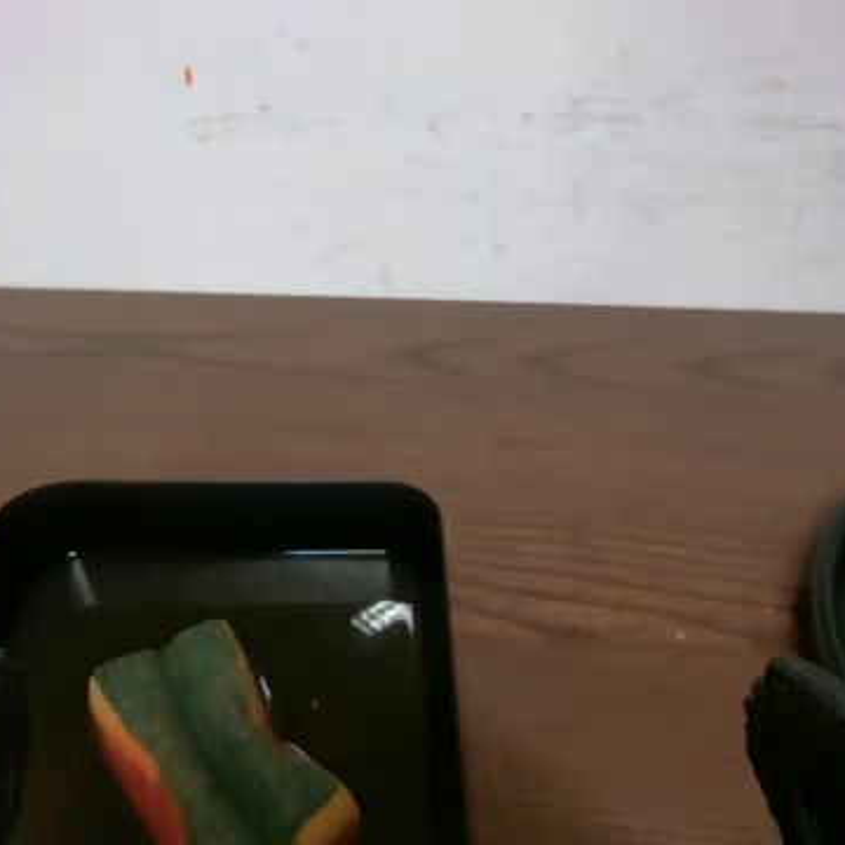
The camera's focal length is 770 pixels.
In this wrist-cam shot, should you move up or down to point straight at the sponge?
down
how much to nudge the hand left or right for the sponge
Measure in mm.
left 50
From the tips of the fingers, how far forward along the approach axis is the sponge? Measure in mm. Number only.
85
